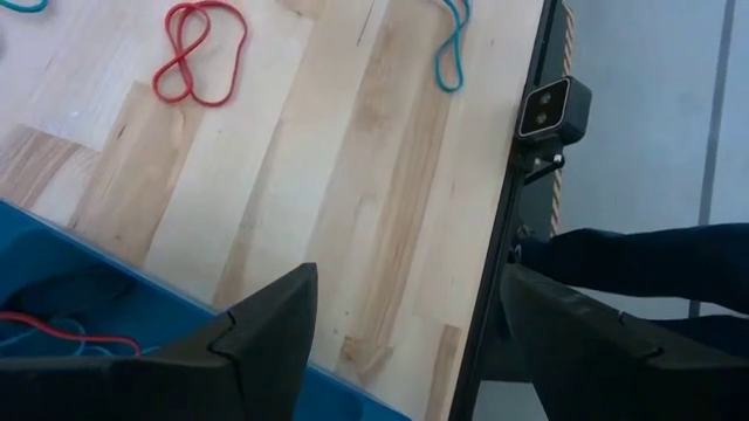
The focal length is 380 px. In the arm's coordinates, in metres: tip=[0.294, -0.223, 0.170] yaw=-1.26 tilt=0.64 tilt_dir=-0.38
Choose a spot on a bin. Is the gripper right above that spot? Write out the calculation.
Bin: at (158, 313)
Going straight down, the gripper lands at: (291, 271)
Offset right in the image ≈ -0.076 m
Offset up in the image ≈ -0.024 m
Image right, in the arm's axes = (cos(yaw), sin(yaw)) = (cos(-1.26), sin(-1.26)) = (0.306, -0.952)
Image up, in the arm's axes = (-sin(yaw), cos(yaw)) = (0.952, 0.306)
Move = offset right × image right + offset up × image up = -0.076 × (0.306, -0.952) + (-0.024) × (0.952, 0.306) = (-0.046, 0.065) m
Target = tip + move = (0.294, -0.223) + (-0.046, 0.065) = (0.248, -0.158) m
Length of the move = √((-0.046)² + 0.065²) = 0.080 m
Lined up (within 0.02 m)? 0.080 ≥ 0.02, so no
